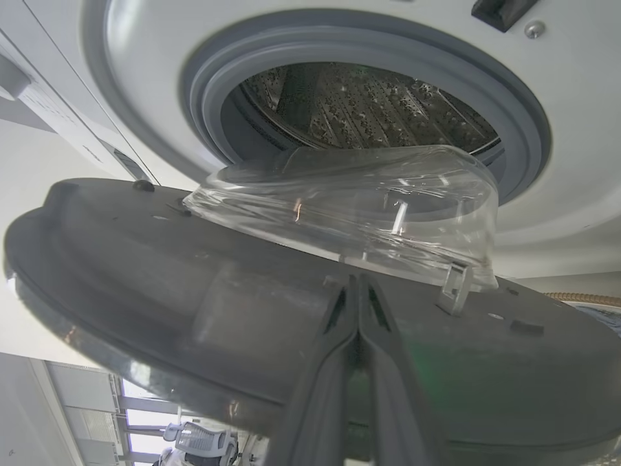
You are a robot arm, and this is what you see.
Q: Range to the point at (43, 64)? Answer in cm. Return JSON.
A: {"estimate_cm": 22.4}
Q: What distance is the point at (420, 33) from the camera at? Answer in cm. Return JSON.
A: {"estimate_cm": 13.3}
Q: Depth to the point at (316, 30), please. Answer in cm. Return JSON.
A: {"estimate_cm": 14.4}
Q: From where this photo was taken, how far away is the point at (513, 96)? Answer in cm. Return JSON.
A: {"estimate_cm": 15.2}
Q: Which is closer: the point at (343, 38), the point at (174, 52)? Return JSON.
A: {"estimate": "point at (343, 38)"}
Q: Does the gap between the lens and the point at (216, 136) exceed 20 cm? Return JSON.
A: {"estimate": true}
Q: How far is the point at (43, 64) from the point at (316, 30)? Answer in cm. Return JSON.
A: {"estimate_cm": 20.0}
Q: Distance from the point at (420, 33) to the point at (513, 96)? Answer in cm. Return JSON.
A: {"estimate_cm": 6.3}
